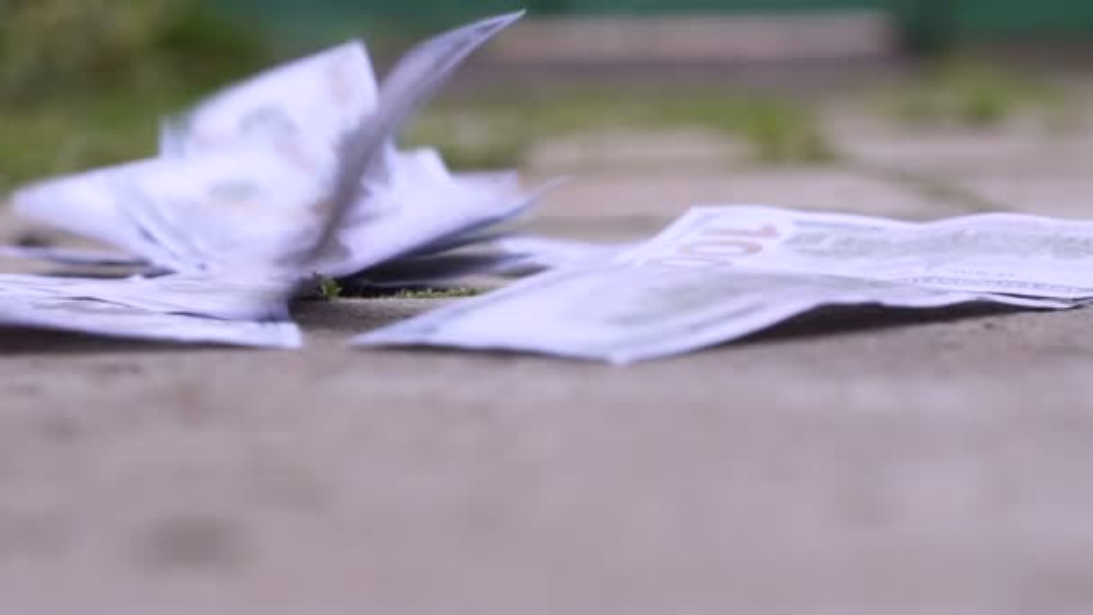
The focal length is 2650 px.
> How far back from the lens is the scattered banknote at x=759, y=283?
506 mm
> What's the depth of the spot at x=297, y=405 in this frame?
456 mm
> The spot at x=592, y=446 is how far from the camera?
437 mm
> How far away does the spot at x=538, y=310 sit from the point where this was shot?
493 mm
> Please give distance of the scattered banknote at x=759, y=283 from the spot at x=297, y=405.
100 mm
